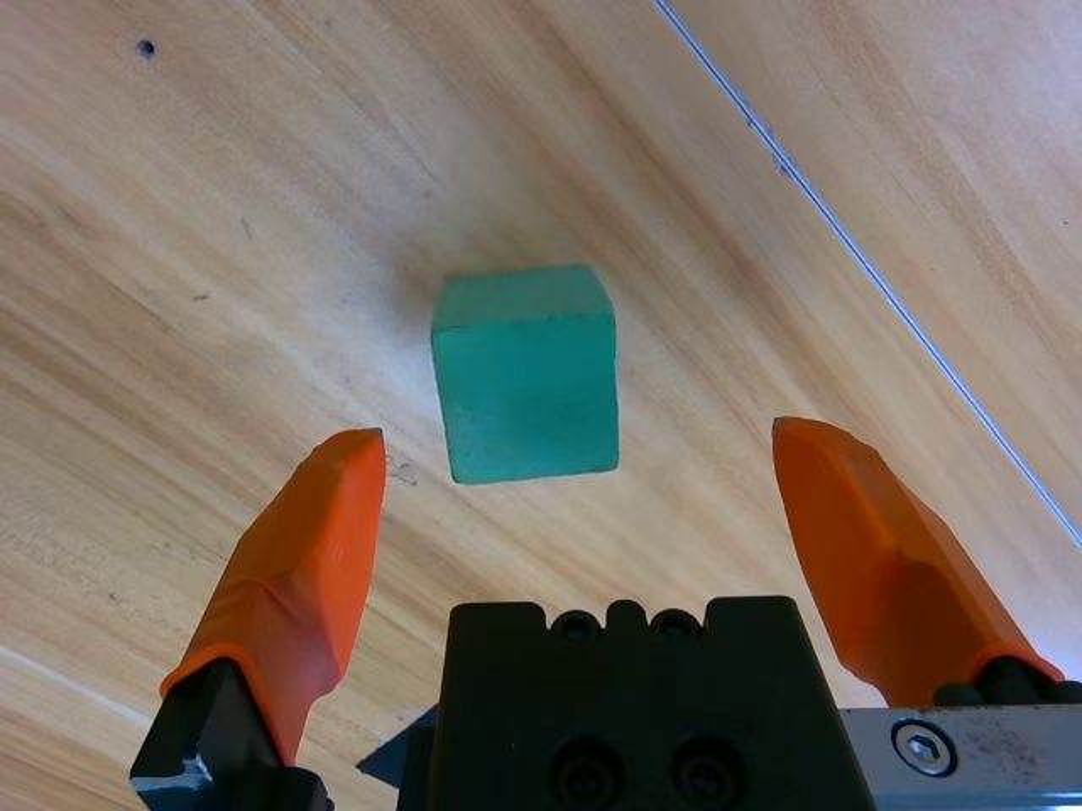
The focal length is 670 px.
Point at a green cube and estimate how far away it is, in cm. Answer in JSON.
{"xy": [524, 342], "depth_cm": 14.5}
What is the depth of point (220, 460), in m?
0.198
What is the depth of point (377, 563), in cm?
21.9
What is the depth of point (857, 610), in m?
0.106
